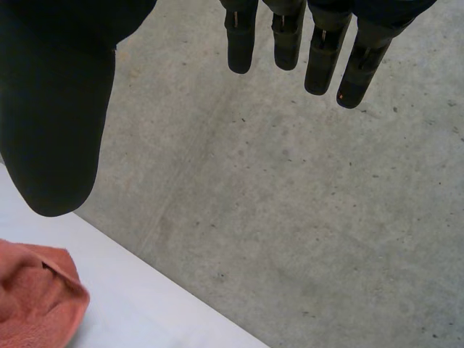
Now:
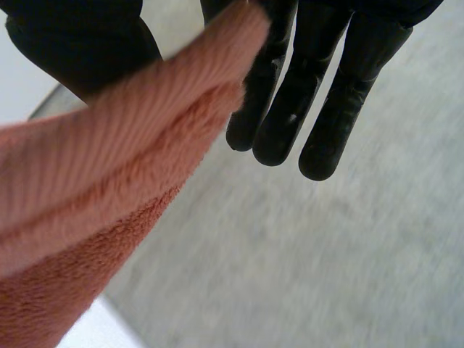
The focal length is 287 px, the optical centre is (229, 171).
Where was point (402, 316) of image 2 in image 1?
[440, 201]
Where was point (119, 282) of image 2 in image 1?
[150, 239]
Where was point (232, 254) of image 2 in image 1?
[259, 183]
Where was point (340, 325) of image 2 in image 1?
[381, 225]
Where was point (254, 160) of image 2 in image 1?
[261, 85]
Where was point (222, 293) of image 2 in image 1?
[258, 224]
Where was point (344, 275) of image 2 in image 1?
[376, 176]
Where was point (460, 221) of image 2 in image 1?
out of view
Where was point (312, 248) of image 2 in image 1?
[338, 158]
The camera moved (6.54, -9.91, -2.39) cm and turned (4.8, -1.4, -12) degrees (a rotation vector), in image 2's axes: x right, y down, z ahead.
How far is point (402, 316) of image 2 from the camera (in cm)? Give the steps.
Match in image 1: (440, 201)
Lens distortion: small
Without the rotation = (440, 201) rotated by (-4.8, 1.4, 12) degrees = (441, 272)
Parallax in y = 272 - 316 = -44 px
Pixels from centre = 272 - 171 = 101 px
Depth = (focal length * move down - pixels from centre * move ahead) / parallax = (287 * (-9.91) - 101 * (-2.39)) / (-44) = (-2844.17 - (-241.39)) / (-44) = -2602.78 / (-44) = 59.2 cm
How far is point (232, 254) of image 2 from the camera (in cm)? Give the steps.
Match in image 1: (259, 183)
Lens distortion: small
Without the rotation = (259, 183) rotated by (-4.8, 1.4, 12) degrees = (261, 214)
Parallax in y = 214 - 254 = -40 px
Pixels from centre = 214 - 171 = 43 px
Depth = (focal length * move down - pixels from centre * move ahead) / parallax = (287 * (-9.91) - 43 * (-2.39)) / (-40) = (-2844.17 - (-102.77)) / (-40) = -2741.4 / (-40) = 68.5 cm
